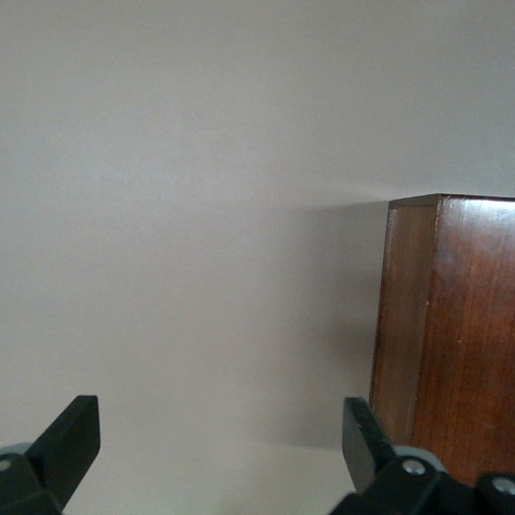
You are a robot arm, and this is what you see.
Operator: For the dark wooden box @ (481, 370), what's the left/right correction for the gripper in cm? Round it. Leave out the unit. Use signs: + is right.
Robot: 26
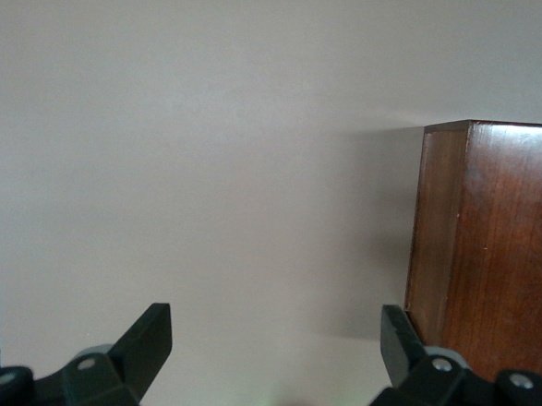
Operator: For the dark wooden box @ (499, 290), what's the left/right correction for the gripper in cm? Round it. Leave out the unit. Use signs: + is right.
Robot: 26
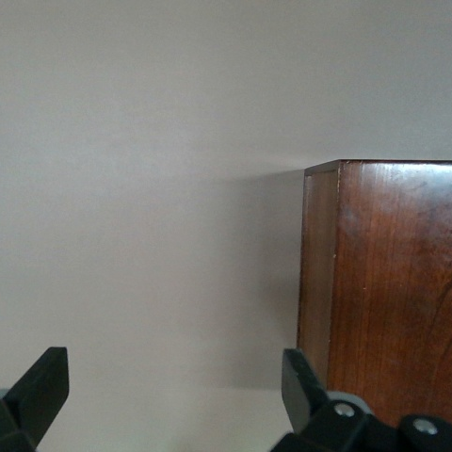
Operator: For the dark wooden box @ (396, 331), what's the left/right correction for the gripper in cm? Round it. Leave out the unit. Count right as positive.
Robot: 25
